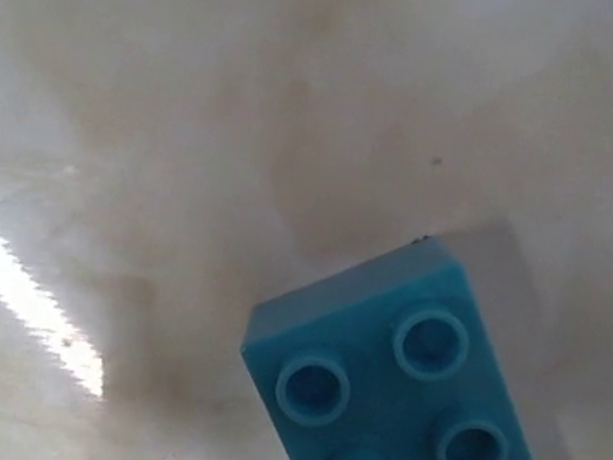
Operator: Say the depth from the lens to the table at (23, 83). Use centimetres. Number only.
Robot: 10.3
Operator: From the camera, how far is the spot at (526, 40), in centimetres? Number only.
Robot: 10.1
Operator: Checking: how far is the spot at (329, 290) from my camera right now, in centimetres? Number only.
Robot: 9.9
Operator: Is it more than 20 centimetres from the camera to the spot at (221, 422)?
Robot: no
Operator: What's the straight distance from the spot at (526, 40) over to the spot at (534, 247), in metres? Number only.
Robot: 0.031
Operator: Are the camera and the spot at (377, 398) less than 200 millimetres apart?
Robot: yes
